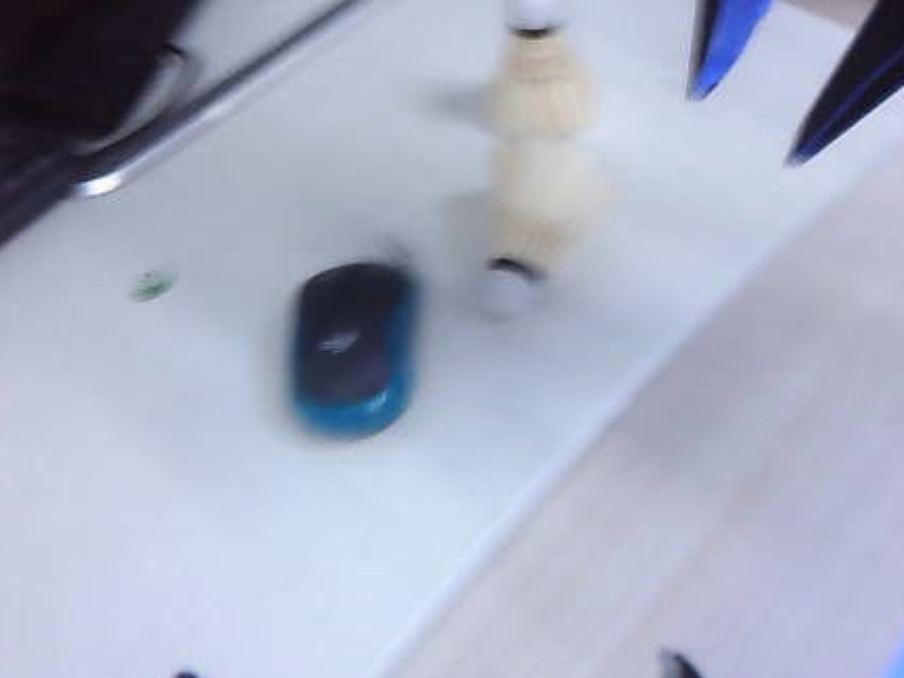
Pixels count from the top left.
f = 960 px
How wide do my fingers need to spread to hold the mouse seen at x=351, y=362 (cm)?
5.3 cm
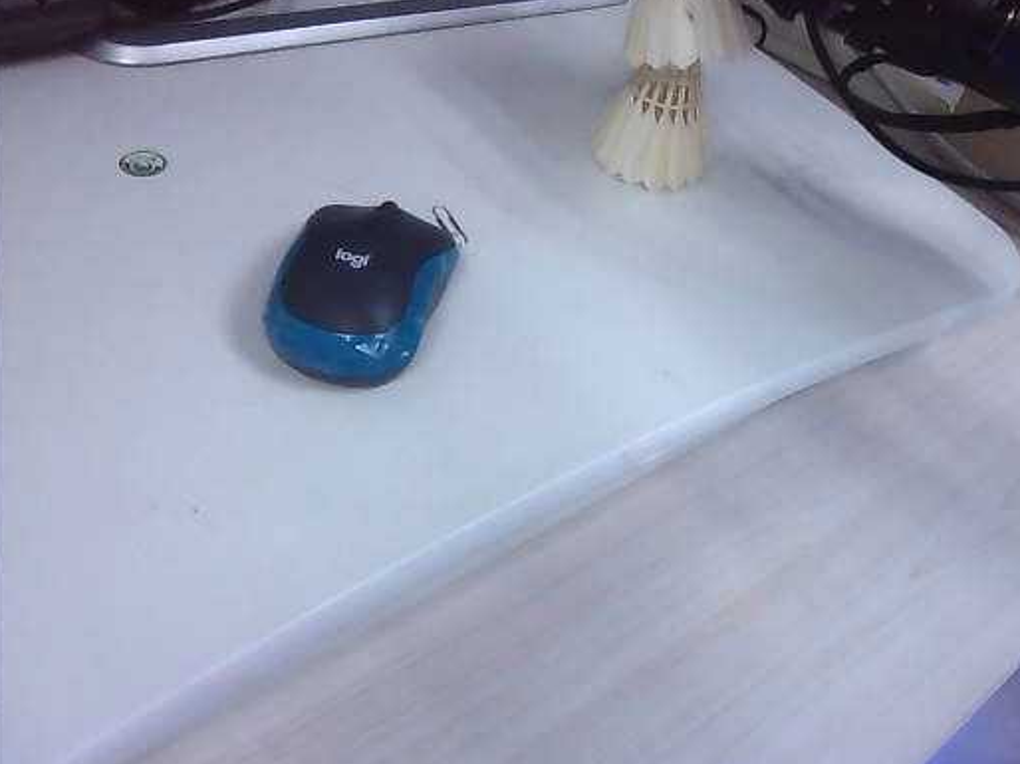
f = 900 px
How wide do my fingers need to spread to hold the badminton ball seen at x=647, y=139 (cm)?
5.3 cm
